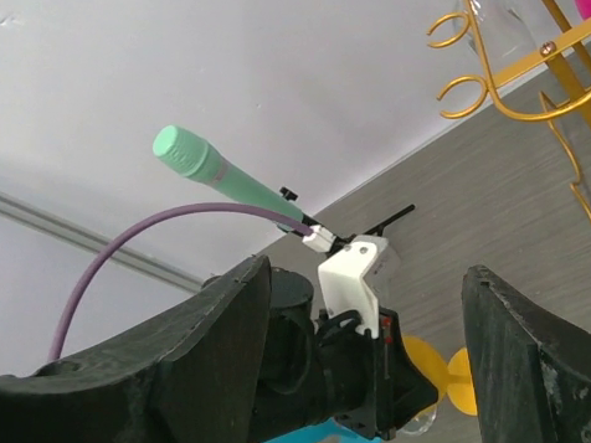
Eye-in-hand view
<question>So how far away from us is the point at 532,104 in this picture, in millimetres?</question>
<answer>724 millimetres</answer>
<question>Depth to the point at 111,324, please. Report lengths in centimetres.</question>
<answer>108.9 centimetres</answer>
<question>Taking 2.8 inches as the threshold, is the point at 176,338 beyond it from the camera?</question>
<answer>yes</answer>
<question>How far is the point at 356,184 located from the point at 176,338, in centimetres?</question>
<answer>88.9 centimetres</answer>
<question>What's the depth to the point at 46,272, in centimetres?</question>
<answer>104.8 centimetres</answer>
